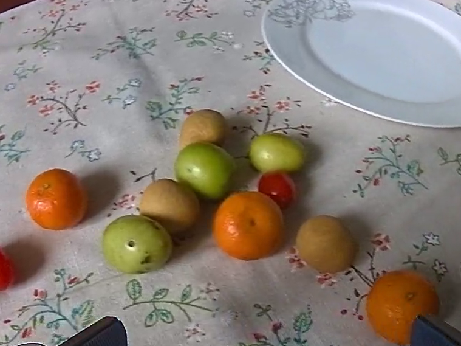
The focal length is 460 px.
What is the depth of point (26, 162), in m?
0.251
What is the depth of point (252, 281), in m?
0.217
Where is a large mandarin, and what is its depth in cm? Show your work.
Pixel: (248, 225)
Edge pixels: (212, 226), (284, 226)
Apparent size = 284 − 212 = 72 px
Real size ≈ 3.4 cm
Distance from the camera = focal length × real size / apparent size = 460 × 3.4 / 72 = 21.7 cm
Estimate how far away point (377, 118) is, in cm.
29.2
